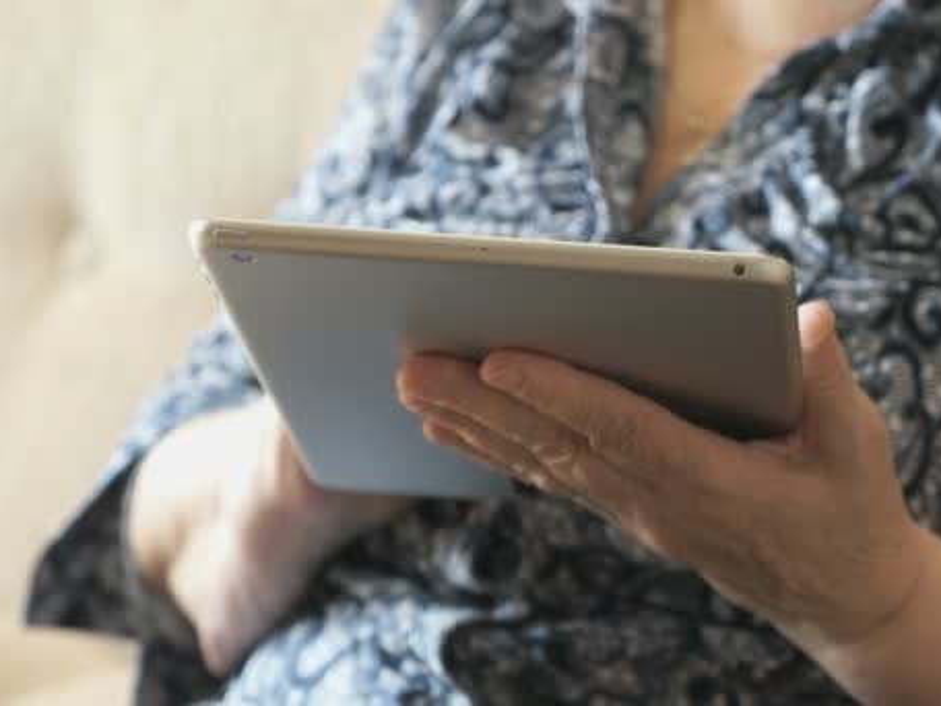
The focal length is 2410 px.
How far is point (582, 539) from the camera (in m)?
0.855
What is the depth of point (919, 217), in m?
0.851
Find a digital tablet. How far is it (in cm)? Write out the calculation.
Location: (479, 308)
Opposite edges: (236, 325), (797, 337)
Size in the image = √((797 - 236)² + (337 - 325)²) = 561 px
True size ≈ 16.2 cm
Depth = focal length · true size / size in the image = 2410 · 16.2 / 561 = 69.6 cm
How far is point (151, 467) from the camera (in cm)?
96.7
